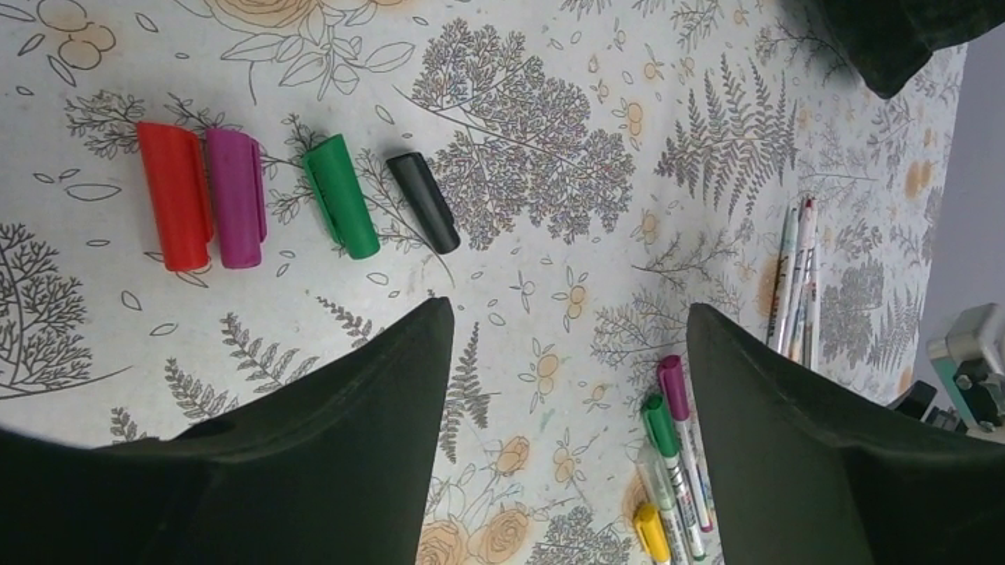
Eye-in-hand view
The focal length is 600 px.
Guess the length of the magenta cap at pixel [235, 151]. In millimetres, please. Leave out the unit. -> 40
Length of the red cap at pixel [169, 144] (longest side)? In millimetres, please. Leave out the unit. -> 40
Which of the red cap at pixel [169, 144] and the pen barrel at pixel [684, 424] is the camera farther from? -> pen barrel
